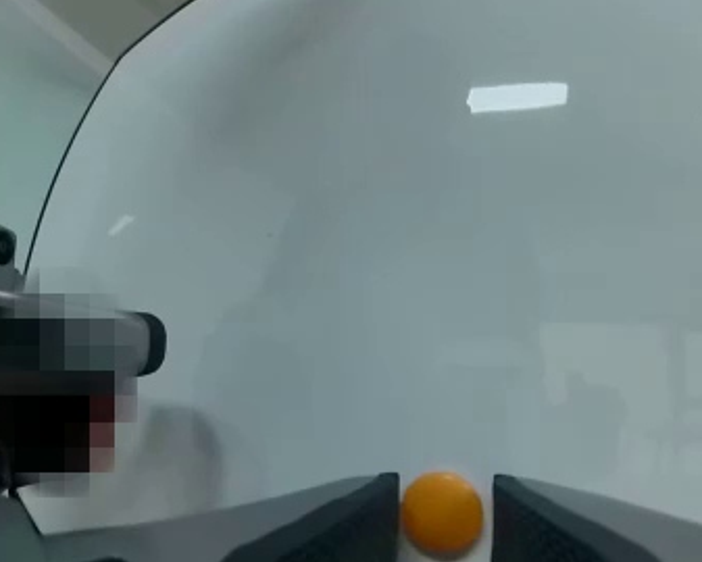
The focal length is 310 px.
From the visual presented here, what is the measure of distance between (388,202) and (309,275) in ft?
0.18

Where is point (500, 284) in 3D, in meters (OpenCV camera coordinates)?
(0.064, 0.000, 0.125)

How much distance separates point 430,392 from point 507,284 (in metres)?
0.06

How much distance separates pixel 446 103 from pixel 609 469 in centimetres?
20.5

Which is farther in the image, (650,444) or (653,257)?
(653,257)

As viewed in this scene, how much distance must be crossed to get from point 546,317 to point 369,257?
0.09m

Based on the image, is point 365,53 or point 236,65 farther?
point 236,65

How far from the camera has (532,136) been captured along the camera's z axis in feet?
0.45

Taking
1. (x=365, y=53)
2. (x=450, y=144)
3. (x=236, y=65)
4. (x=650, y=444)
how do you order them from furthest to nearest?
(x=236, y=65), (x=365, y=53), (x=450, y=144), (x=650, y=444)

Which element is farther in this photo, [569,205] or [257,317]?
[257,317]

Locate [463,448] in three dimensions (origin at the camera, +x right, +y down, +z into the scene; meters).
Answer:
(0.043, 0.069, 0.111)

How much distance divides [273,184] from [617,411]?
0.22 m

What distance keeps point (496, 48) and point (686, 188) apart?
5.54 inches

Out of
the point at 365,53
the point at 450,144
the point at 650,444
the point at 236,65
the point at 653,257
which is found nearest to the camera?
the point at 650,444

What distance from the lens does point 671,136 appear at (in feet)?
0.34

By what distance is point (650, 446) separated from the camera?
0.249 feet

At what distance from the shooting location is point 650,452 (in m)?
0.07

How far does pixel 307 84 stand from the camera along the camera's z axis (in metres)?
0.21

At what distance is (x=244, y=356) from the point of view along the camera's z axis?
17.1 cm

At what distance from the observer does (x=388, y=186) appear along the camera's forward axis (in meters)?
0.16

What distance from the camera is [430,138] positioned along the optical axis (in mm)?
162

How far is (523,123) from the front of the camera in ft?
0.46

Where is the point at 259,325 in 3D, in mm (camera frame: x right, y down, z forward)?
(-50, 23, 172)
